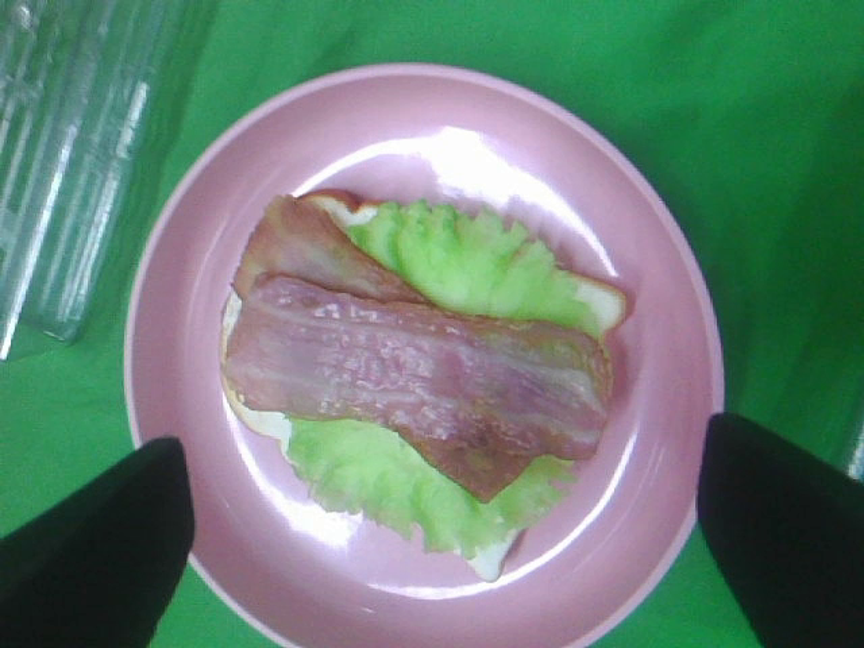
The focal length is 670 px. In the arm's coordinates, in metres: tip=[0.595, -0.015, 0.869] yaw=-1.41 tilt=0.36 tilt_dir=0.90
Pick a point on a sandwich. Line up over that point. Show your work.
Sandwich: pixel (419, 351)
Spot straight below the gripper: (501, 367)
Error right in the picture ≈ -0.027 m
Error up in the picture ≈ 0.003 m
Picture right, in the arm's axes = (cos(yaw), sin(yaw)) = (cos(-1.41), sin(-1.41)) = (0.160, -0.987)
Picture up, in the arm's axes = (-sin(yaw), cos(yaw)) = (0.987, 0.160)
Move = error right × picture right + error up × picture up = -0.027 × (0.160, -0.987) + 0.003 × (0.987, 0.160) = (-0.001, 0.027) m
Target = tip + move = (0.595, -0.015) + (-0.001, 0.027) = (0.594, 0.012) m
Length of the move = √((-0.001)² + 0.027²) = 0.027 m
Lined up before the move (within 0.02 m)? 0.027 ≥ 0.02, so no
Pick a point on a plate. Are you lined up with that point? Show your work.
Plate: pixel (407, 131)
Spot straight below the gripper: (501, 367)
Error right in the picture ≈ -0.038 m
Error up in the picture ≈ 0.078 m
Picture right, in the arm's axes = (cos(yaw), sin(yaw)) = (cos(-1.41), sin(-1.41)) = (0.160, -0.987)
Picture up, in the arm's axes = (-sin(yaw), cos(yaw)) = (0.987, 0.160)
Move = error right × picture right + error up × picture up = -0.038 × (0.160, -0.987) + 0.078 × (0.987, 0.160) = (0.071, 0.050) m
Target = tip + move = (0.595, -0.015) + (0.071, 0.050) = (0.666, 0.035) m
Length of the move = √(0.071² + 0.050²) = 0.087 m
Lined up (within 0.02 m)? 0.087 ≥ 0.02, so no
